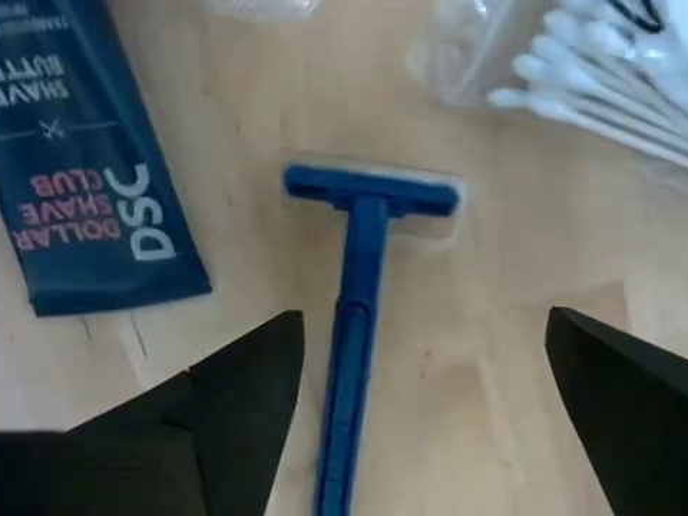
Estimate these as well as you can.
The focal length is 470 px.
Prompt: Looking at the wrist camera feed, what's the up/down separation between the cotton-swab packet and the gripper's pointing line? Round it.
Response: 5 cm up

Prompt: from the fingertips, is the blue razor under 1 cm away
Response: No

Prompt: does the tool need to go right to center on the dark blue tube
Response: No

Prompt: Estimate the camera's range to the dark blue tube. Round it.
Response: 10 cm

